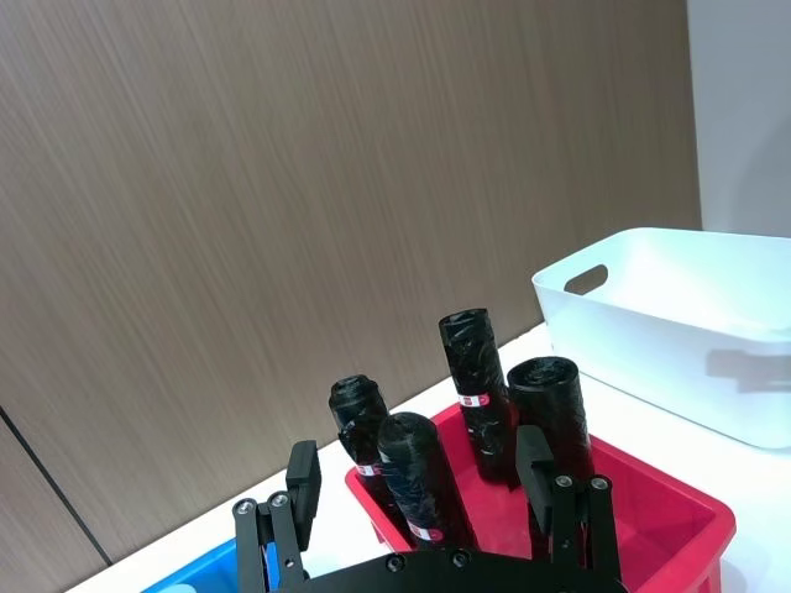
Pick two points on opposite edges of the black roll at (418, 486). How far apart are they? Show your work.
Physical size: about 4.2 cm
Edges: (393, 496), (452, 474)
Size in pixels = sqrt((452 - 393)^2 + (496 - 474)^2) = 63 px
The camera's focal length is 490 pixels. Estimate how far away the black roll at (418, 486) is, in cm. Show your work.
Depth = focal length * physical size / size in pixels = 490 * 4.2 / 63 = 32.7 cm
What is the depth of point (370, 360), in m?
0.62
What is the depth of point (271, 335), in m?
0.56
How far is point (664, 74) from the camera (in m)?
0.76
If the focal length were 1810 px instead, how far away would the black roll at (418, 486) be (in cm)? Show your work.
Depth = focal length * physical size / size in pixels = 1810 * 4.2 / 63 = 120.7 cm
